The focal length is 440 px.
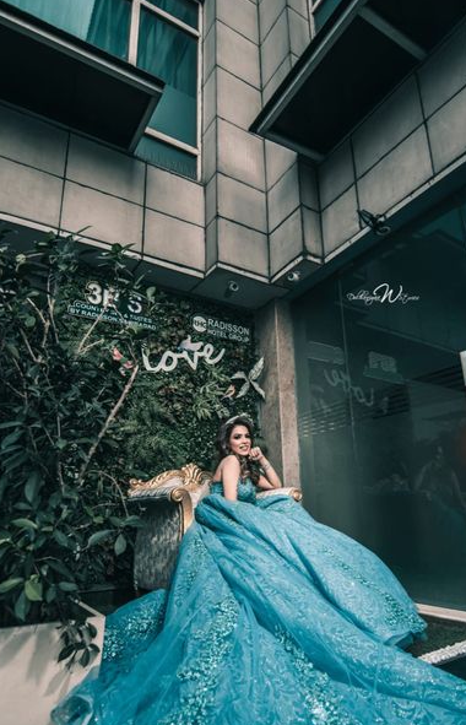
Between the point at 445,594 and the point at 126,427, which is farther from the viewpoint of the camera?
the point at 126,427

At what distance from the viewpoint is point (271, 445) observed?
4.89 m

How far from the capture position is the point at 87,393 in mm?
2332

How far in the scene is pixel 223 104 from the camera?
5442 mm

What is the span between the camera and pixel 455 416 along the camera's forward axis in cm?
329

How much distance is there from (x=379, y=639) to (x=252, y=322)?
13.4ft

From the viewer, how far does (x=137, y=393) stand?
4409 mm

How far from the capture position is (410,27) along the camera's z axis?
3.70 meters

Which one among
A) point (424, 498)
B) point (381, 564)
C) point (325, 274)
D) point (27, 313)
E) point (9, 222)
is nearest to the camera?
point (27, 313)

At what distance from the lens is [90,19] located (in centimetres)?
535

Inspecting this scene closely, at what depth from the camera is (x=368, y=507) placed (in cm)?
392

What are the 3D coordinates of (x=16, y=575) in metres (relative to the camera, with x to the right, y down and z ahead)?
(-0.85, 0.84, 1.69)

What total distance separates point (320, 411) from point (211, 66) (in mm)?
4426

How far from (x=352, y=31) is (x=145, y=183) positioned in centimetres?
234

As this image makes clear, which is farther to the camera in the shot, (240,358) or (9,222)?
(240,358)

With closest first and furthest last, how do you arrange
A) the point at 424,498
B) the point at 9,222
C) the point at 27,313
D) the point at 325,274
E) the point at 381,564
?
the point at 27,313, the point at 381,564, the point at 424,498, the point at 9,222, the point at 325,274

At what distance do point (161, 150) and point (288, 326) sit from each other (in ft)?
8.26

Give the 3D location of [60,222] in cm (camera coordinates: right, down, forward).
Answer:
(-159, -128, 425)

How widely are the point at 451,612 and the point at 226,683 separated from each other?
219 centimetres

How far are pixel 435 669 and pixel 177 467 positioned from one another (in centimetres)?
325

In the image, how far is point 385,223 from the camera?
4027 millimetres

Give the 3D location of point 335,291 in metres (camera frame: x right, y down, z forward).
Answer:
(1.11, -0.76, 4.76)

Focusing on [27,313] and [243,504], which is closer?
[27,313]
